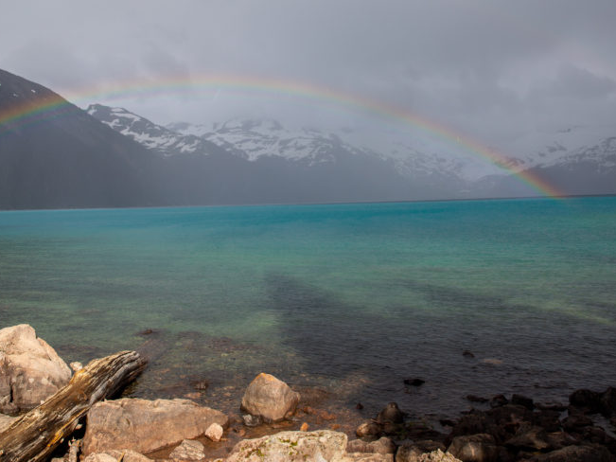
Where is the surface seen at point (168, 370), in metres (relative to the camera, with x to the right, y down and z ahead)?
(-4.42, 4.42, 14.42)

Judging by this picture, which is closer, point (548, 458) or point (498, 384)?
point (548, 458)

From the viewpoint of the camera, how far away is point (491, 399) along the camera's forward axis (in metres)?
12.8

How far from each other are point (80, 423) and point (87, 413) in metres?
0.25

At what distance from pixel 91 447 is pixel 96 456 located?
136cm

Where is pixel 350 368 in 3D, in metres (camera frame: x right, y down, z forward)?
(1.27, 4.33, 15.04)

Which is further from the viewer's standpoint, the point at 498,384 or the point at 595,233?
the point at 595,233

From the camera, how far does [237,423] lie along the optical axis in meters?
10.9

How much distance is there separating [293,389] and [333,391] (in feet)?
3.58

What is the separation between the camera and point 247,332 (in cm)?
1944

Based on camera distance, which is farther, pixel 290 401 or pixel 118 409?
pixel 290 401

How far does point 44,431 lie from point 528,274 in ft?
117

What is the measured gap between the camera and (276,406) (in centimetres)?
1117

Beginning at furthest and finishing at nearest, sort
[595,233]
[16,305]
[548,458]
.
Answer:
1. [595,233]
2. [16,305]
3. [548,458]

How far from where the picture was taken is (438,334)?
19291 millimetres

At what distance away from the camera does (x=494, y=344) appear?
18.1m

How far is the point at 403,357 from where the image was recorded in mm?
16295

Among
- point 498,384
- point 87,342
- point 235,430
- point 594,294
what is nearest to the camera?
point 235,430

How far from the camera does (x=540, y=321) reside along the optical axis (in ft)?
71.7

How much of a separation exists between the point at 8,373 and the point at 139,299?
1513 centimetres

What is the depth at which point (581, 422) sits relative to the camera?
10991 mm

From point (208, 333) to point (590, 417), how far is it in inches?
508

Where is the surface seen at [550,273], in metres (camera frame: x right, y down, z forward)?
(17.86, 3.17, 37.74)
